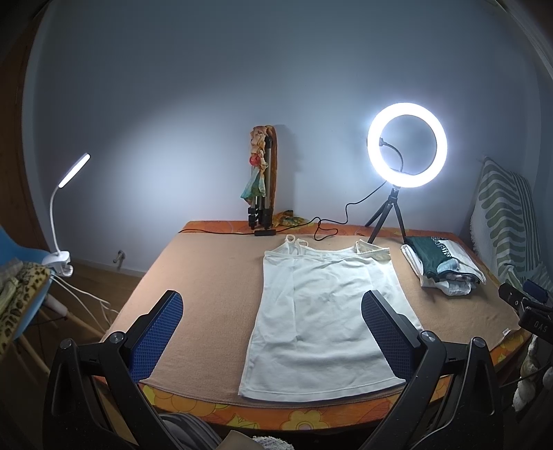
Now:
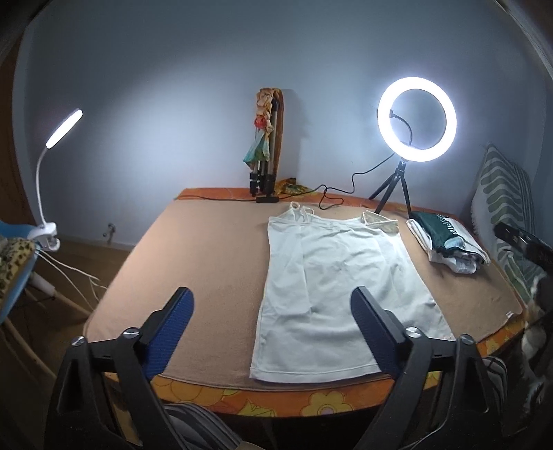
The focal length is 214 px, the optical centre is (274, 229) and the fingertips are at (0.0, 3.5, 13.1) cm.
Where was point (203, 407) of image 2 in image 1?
[197, 417]
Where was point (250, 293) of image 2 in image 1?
[242, 322]
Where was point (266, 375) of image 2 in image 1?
[252, 393]
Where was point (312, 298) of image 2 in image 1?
[298, 328]
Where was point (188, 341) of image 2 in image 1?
[188, 362]
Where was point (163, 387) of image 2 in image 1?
[165, 400]
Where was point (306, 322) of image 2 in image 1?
[291, 349]
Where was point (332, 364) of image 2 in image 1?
[312, 387]
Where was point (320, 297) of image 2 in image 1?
[306, 326]
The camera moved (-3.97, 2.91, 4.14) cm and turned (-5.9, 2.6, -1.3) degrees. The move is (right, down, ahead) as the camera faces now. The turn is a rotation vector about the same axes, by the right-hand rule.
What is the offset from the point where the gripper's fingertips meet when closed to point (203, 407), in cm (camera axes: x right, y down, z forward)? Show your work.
Same point in image 1: (197, 417)
Lens distortion: too large to triangulate
Estimated depth: about 18.5 cm
Right of the camera: about -8.8 cm
Down from the camera: about 21.9 cm
Offset = (right, down, depth) - fingertips = (-8.8, 21.9, 18.5) - (0.0, 3.5, 13.1) = (-8.8, 18.4, 5.4) cm
Is that point where the fingertips would close? no
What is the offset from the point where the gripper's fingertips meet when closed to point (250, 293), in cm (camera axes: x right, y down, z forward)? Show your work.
Same point in image 1: (242, 322)
Lens distortion: too large to triangulate
Estimated depth: about 35.5 cm
Right of the camera: about -4.2 cm
Down from the camera: about 10.8 cm
Offset = (right, down, depth) - fingertips = (-4.2, 10.8, 35.5) - (0.0, 3.5, 13.1) = (-4.2, 7.3, 22.4) cm
Is that point where the fingertips would close? no
